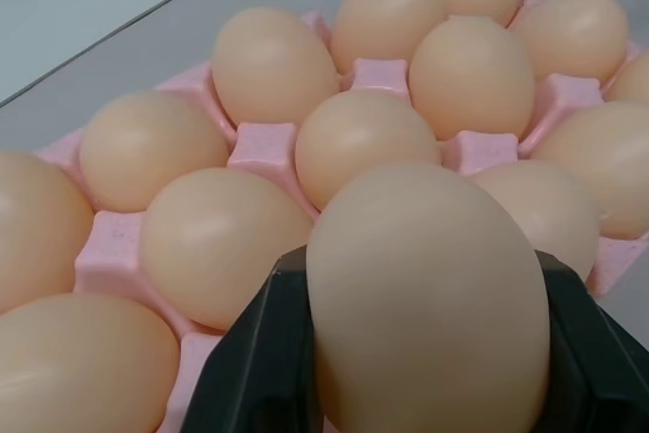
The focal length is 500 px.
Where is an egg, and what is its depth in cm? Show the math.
Location: (428, 295)
Edge pixels: (315, 329), (547, 308)
Span in the image = sqrt((547 - 315)^2 + (329 - 308)^2) = 233 px
Real span: about 3.2 cm
Depth = focal length * real span / span in the image = 500 * 3.2 / 233 = 6.9 cm
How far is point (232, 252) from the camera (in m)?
0.107
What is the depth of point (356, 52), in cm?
16.7
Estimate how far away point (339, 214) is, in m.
0.072
